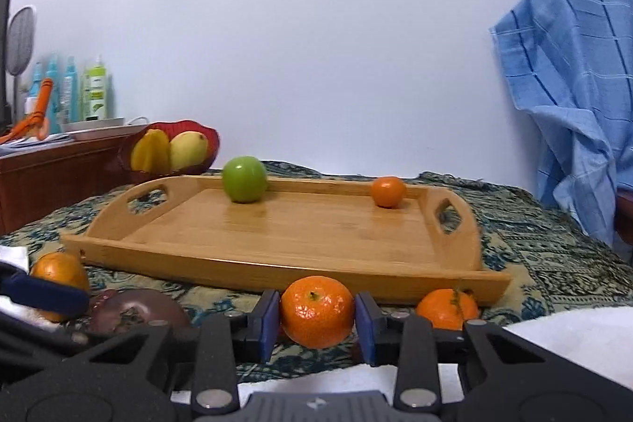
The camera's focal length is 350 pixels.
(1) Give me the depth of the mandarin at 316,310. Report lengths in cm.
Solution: 13.1 centimetres
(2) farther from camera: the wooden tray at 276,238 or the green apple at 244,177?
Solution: the green apple
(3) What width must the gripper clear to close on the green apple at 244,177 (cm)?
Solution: 5.7 centimetres
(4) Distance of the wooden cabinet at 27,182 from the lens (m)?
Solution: 0.447 metres
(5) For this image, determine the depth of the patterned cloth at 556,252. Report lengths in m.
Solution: 0.315 metres
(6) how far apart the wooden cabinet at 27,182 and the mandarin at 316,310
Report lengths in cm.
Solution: 59.6 centimetres
